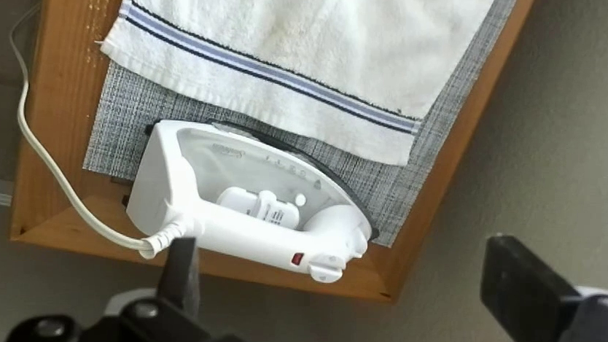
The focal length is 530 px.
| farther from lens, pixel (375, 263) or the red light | Pixel (375, 263). |
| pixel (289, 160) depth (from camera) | 482 mm. |
